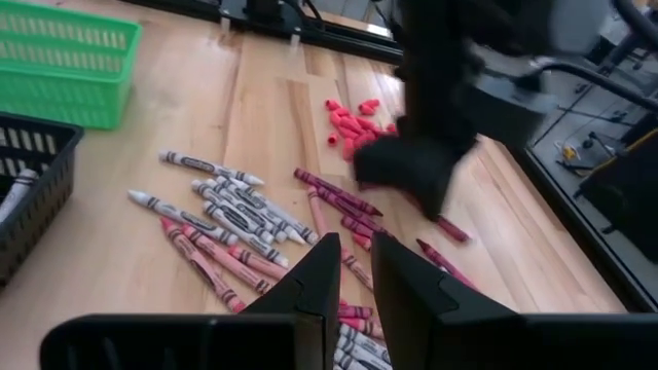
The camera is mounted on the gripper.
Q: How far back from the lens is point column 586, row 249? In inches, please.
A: 14.3 in
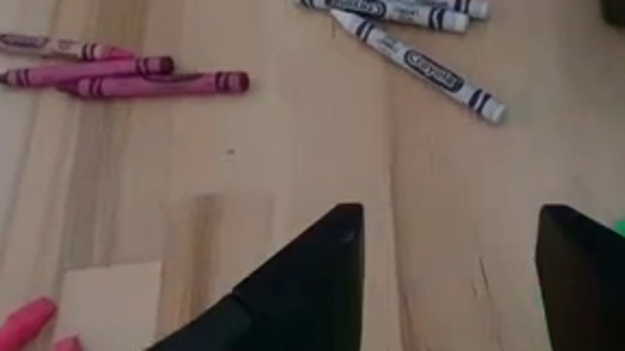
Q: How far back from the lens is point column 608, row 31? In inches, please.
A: 10.7 in
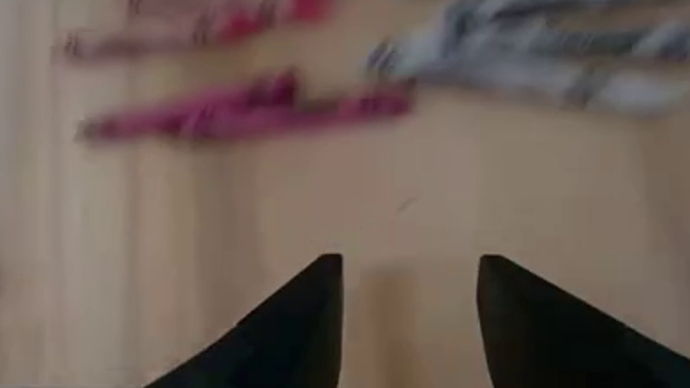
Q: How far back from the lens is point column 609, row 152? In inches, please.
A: 6.0 in
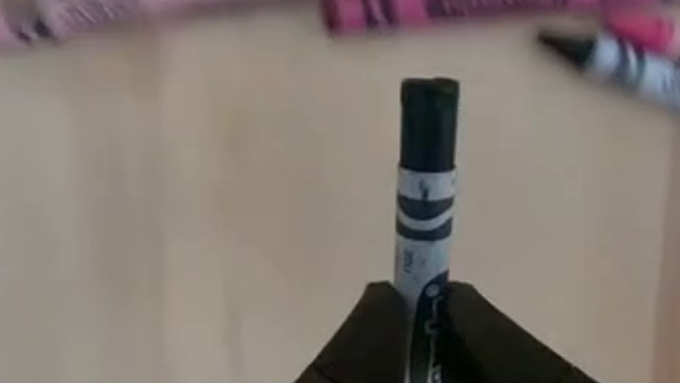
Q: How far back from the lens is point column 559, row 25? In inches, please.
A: 5.4 in
